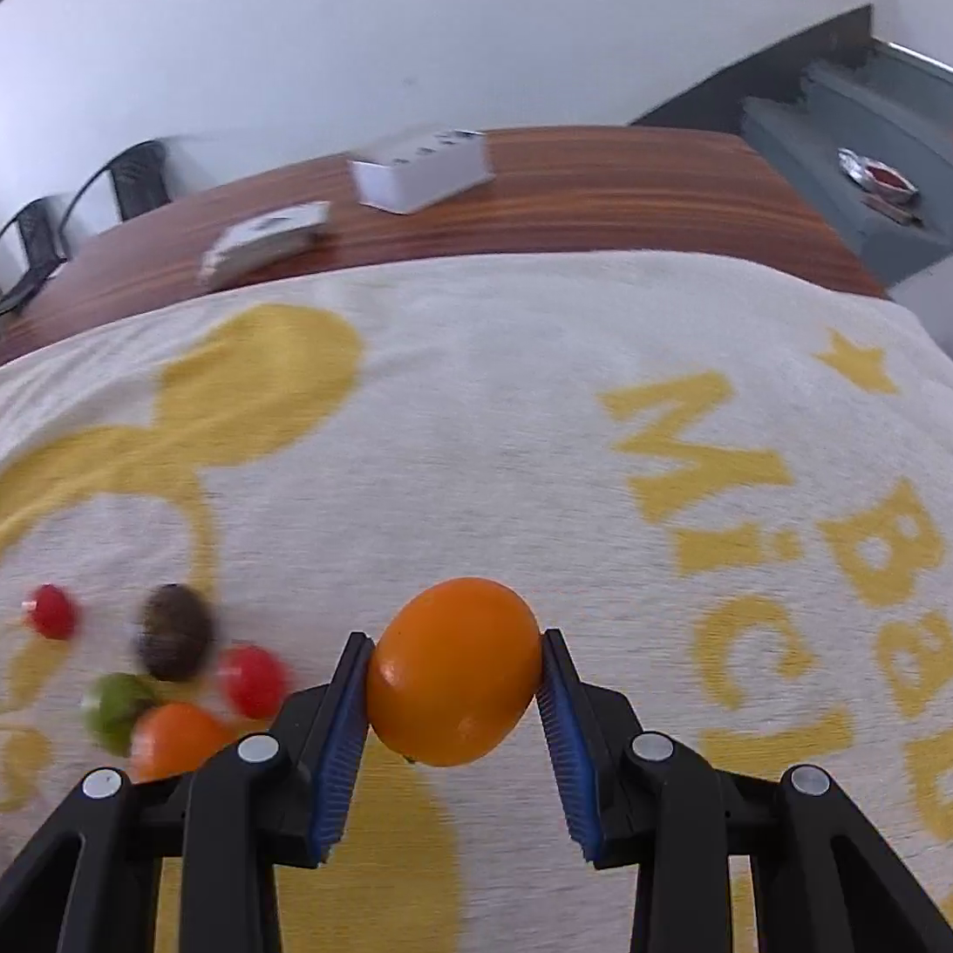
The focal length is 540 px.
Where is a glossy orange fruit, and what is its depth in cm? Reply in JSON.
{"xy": [458, 663], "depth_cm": 9.9}
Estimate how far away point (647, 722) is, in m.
0.159
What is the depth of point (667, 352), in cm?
25.4
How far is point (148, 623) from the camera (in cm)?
18.6
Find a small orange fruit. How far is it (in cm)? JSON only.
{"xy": [172, 738], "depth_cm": 15.1}
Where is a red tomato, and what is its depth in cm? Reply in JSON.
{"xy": [249, 671], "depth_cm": 17.1}
